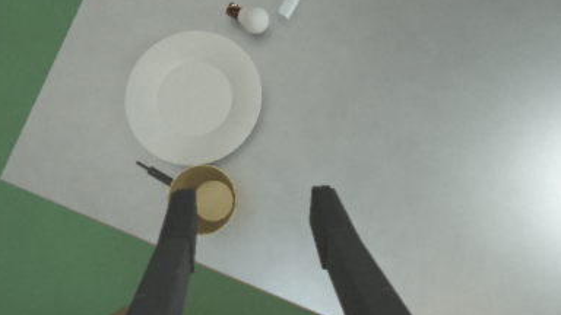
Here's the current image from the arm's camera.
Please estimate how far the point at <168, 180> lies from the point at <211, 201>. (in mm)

53

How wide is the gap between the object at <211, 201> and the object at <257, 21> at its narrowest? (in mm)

169

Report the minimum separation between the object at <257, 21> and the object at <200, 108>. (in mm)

21

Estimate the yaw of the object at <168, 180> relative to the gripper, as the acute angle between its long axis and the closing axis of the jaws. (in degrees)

31

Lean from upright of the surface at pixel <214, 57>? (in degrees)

68

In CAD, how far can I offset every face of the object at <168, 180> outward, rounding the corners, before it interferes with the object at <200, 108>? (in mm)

15

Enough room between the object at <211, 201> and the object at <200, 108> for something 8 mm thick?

Yes.

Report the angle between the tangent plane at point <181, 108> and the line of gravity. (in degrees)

90

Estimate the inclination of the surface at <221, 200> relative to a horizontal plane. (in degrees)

0

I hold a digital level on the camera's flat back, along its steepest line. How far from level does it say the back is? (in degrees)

7

